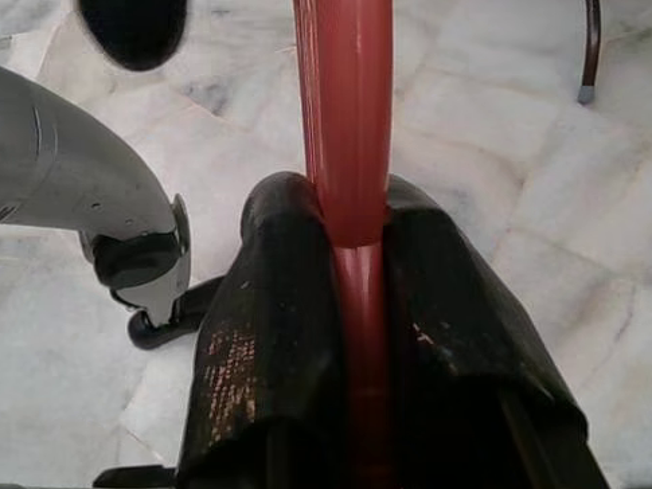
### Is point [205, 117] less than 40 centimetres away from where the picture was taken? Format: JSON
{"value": false}

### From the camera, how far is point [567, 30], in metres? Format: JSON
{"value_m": 0.882}

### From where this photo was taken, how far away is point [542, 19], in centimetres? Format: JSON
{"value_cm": 89.0}

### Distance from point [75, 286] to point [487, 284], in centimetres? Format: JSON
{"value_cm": 89.7}

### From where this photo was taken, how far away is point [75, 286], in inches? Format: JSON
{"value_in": 33.6}

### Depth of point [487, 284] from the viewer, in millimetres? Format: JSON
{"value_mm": 65}

